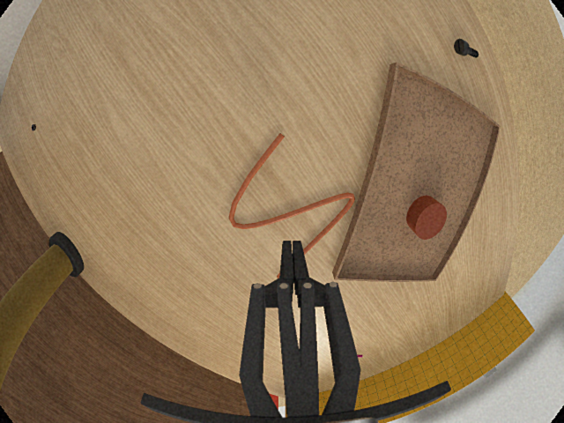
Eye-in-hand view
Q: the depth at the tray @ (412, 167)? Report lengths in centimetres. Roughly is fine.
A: 19cm
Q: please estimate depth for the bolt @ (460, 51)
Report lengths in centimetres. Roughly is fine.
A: 12cm
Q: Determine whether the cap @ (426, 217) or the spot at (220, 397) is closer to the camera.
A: The cap @ (426, 217)
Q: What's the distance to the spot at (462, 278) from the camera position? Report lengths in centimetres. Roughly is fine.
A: 27cm
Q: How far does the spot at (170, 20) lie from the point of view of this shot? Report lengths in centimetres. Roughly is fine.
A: 12cm
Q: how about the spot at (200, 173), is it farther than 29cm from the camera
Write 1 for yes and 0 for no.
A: 0
